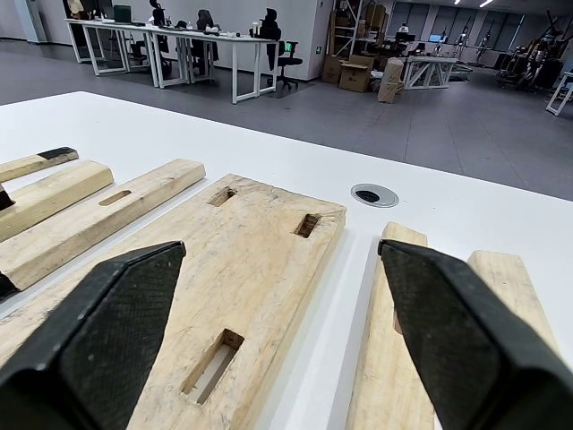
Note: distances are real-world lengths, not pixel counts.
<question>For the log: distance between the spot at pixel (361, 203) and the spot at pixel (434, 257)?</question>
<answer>~26.1 centimeters</answer>
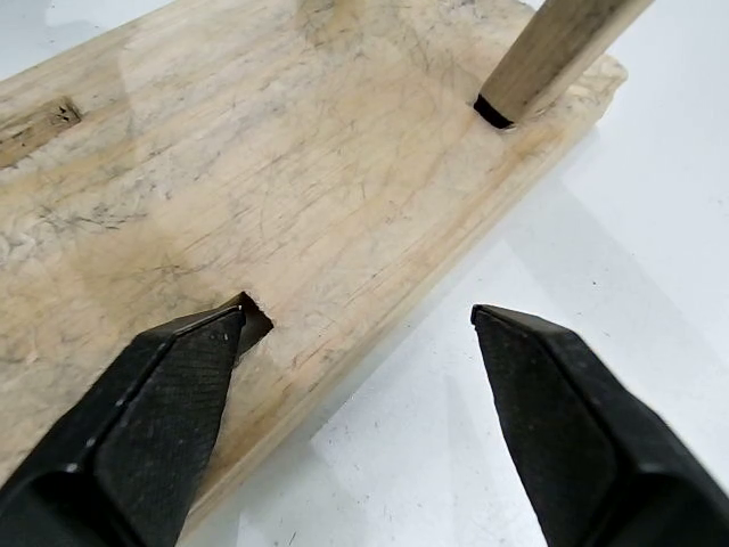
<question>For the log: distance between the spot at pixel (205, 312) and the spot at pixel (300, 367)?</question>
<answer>~3.0 centimeters</answer>
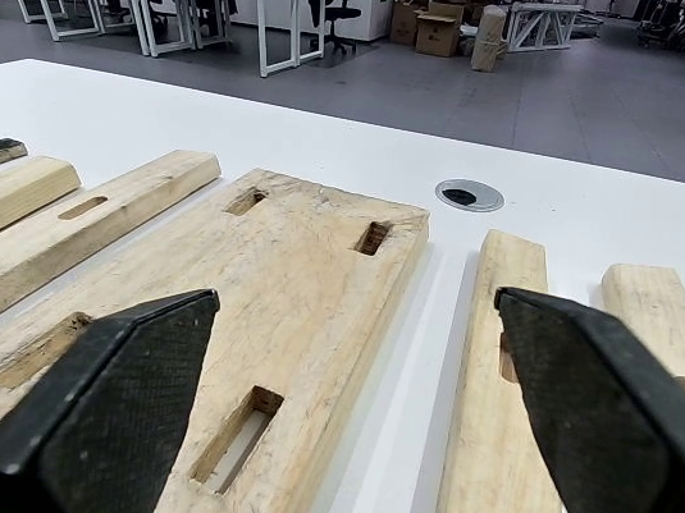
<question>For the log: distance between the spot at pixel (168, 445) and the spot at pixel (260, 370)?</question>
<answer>~7.6 centimeters</answer>
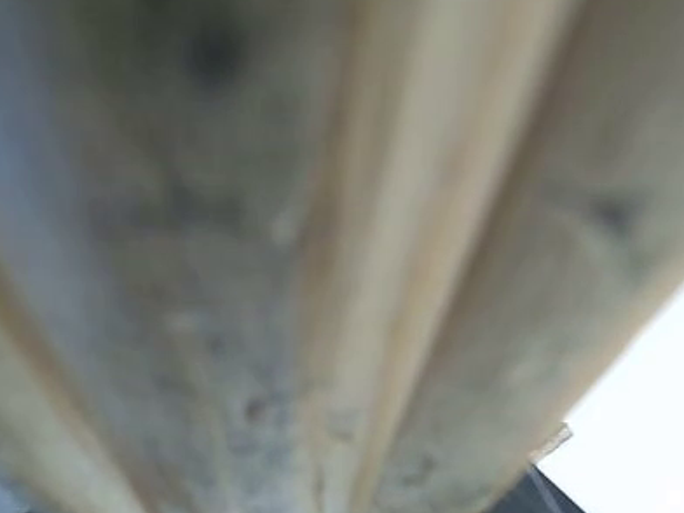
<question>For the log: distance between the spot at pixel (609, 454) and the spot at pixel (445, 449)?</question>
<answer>~44.0 centimeters</answer>
